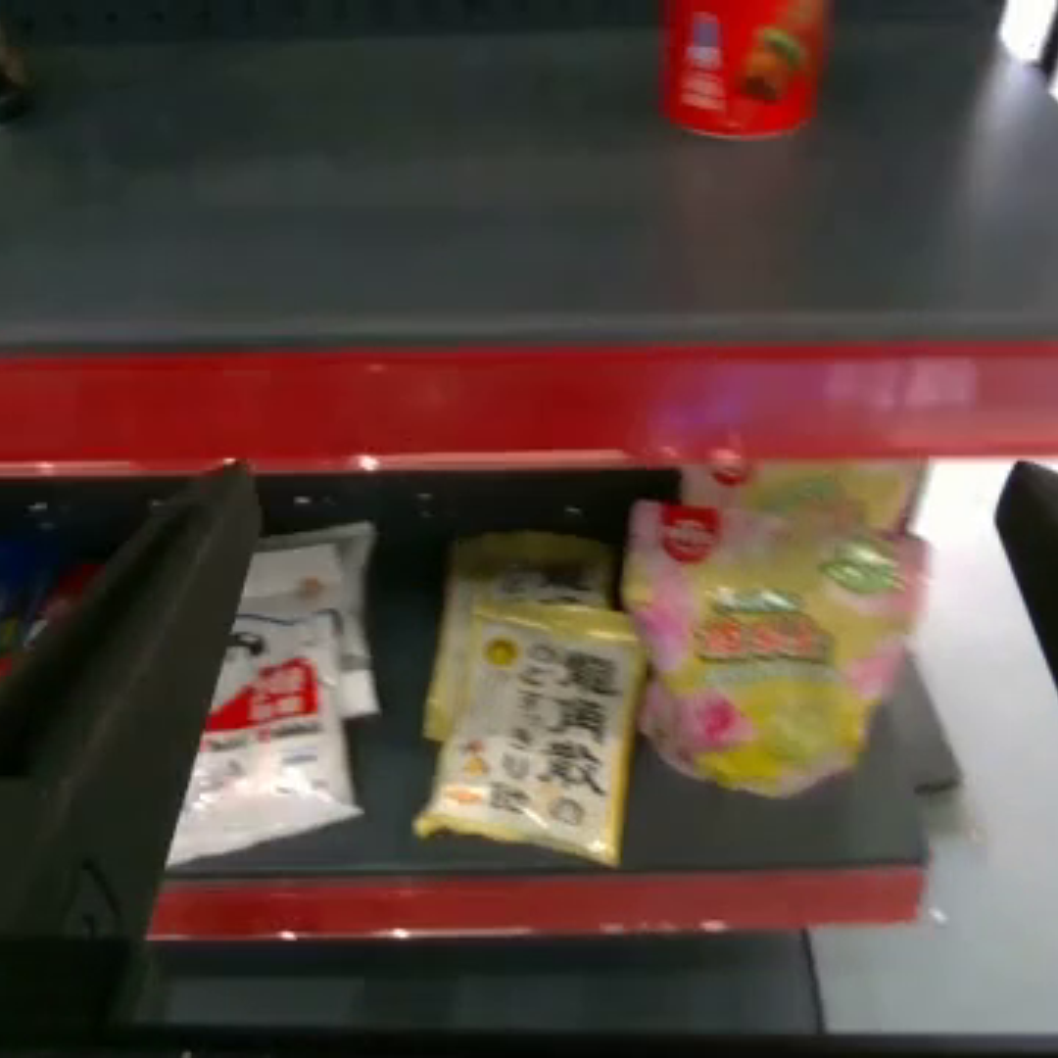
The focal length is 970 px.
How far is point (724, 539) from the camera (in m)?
0.590
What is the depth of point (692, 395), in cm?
31.7
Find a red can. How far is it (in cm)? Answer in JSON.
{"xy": [747, 60], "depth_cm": 39.4}
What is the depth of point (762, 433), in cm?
32.4
